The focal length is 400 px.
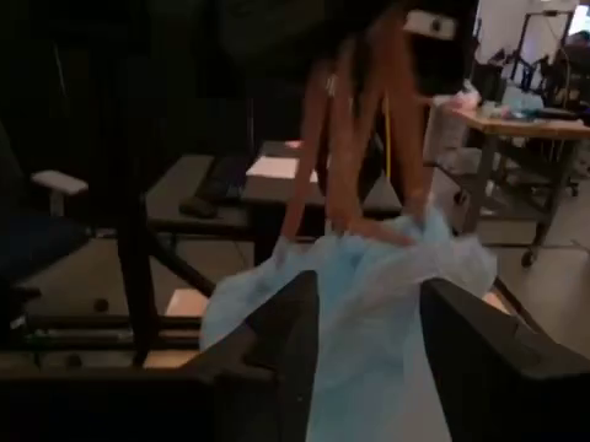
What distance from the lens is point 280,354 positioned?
6.5cm

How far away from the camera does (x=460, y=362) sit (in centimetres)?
7.4

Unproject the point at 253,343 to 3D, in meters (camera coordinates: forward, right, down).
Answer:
(0.068, -0.007, 0.021)

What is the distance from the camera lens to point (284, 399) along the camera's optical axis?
0.067 meters

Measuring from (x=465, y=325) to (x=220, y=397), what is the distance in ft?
0.161

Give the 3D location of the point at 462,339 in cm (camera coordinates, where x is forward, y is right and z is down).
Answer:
(7.3, 3.2, 2.2)

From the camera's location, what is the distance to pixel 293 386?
0.074 m

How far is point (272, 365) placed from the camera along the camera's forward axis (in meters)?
0.062

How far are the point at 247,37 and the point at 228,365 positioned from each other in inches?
7.33

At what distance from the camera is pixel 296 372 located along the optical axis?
7.6cm

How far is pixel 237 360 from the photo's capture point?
0.207 ft

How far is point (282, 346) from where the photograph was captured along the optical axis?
67 mm

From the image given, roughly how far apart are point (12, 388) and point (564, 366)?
6.7cm
